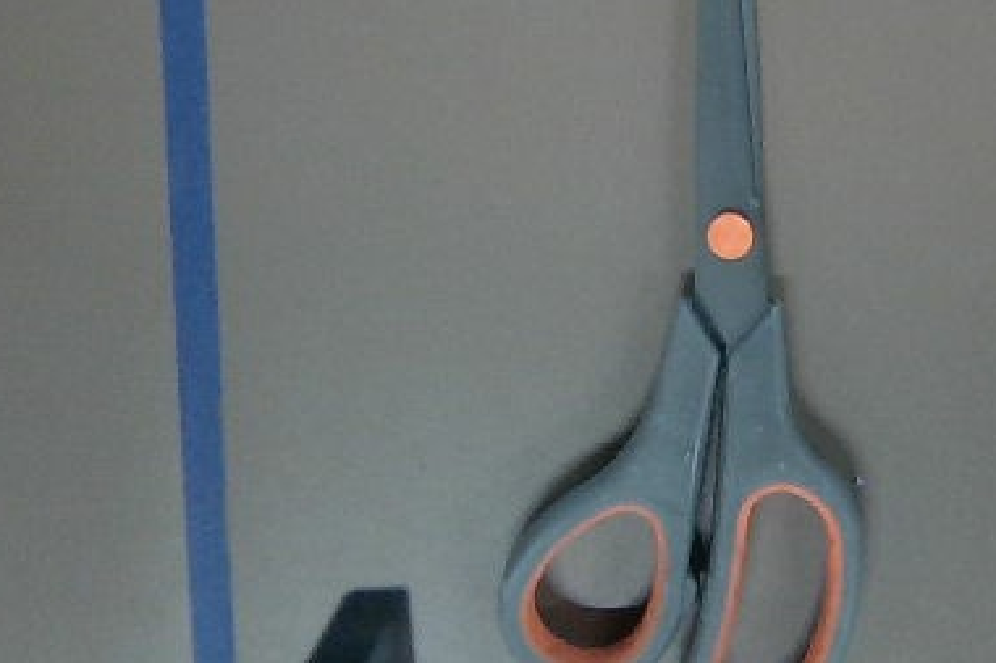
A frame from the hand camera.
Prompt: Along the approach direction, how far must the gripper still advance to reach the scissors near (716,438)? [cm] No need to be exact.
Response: I'd say 11 cm.

